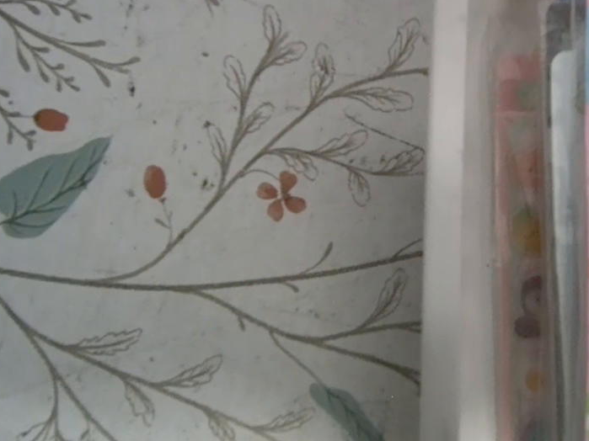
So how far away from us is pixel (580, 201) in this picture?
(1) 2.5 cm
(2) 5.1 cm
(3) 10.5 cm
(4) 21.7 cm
3
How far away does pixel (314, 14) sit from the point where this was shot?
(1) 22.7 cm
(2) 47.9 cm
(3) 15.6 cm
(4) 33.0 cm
3
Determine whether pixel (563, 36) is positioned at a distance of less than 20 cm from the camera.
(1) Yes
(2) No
1
